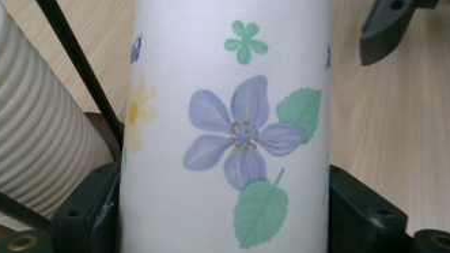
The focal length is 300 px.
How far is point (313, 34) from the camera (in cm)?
6.0
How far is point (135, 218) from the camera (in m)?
0.063
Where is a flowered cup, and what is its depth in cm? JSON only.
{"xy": [225, 184], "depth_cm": 5.5}
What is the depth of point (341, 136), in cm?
18.8
